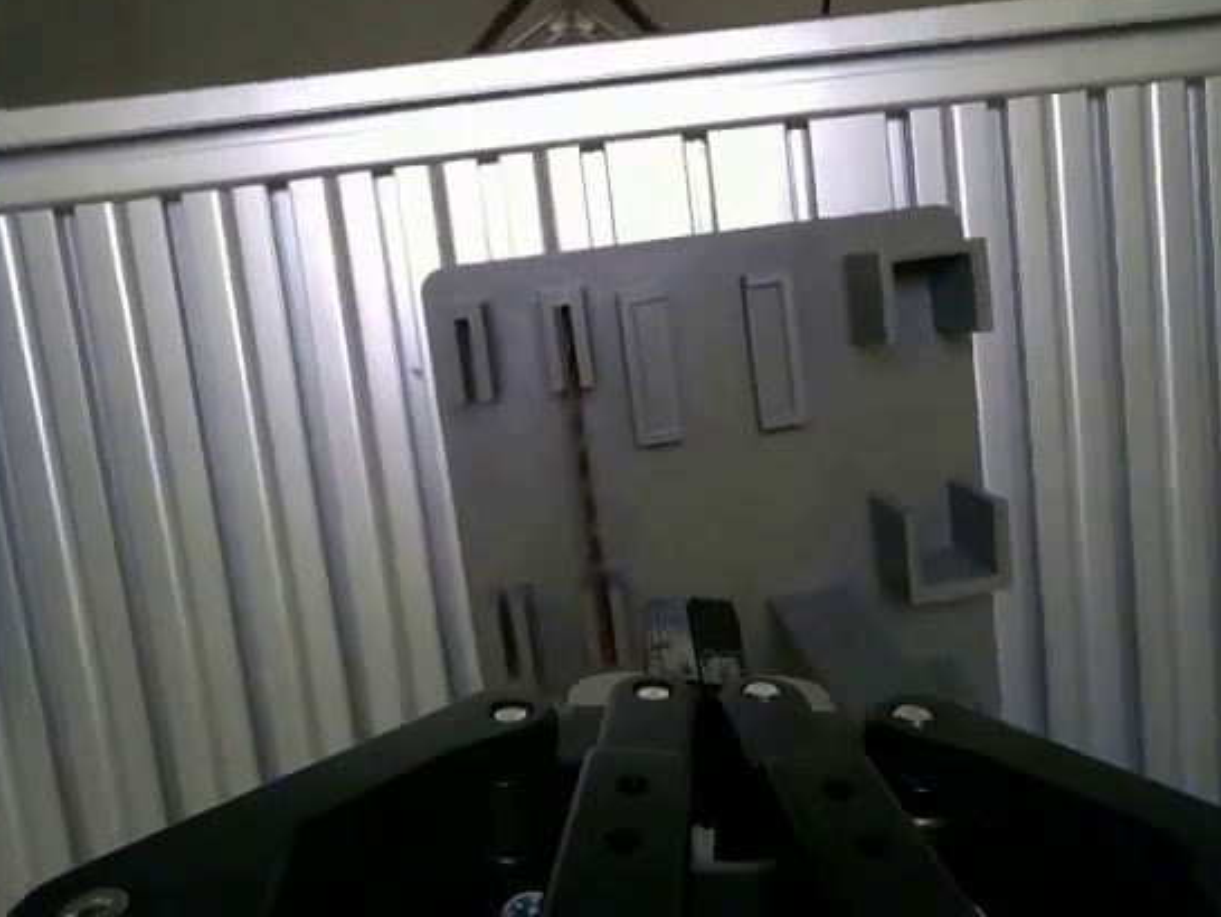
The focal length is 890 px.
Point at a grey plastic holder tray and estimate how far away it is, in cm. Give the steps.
Position in the image: (777, 374)
Edge pixels: (454, 498), (978, 456)
Size in the image = sqrt((978 - 454)^2 + (498 - 456)^2) = 526 px
Real size: about 20.5 cm
Depth = focal length * real size / size in the image = 890 * 20.5 / 526 = 34.7 cm
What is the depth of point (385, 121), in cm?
33.1
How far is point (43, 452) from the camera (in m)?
0.337
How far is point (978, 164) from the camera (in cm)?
34.2
